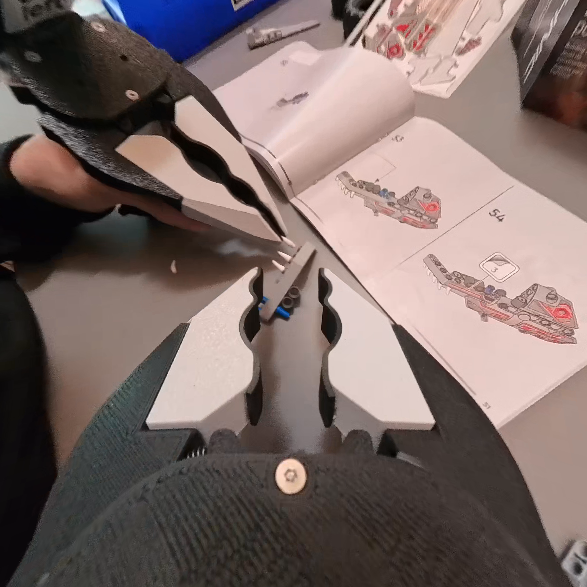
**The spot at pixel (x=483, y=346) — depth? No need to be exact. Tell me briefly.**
It's roughly 6 inches from the lens.

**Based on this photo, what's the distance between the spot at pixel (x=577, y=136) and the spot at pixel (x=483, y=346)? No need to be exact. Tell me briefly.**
Approximately 7 inches.

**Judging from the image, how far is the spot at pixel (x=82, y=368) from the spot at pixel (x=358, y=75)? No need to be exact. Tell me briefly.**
About 12 inches, straight-line.

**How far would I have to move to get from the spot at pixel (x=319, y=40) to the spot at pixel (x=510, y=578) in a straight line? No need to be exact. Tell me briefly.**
My estimate is 16 inches.

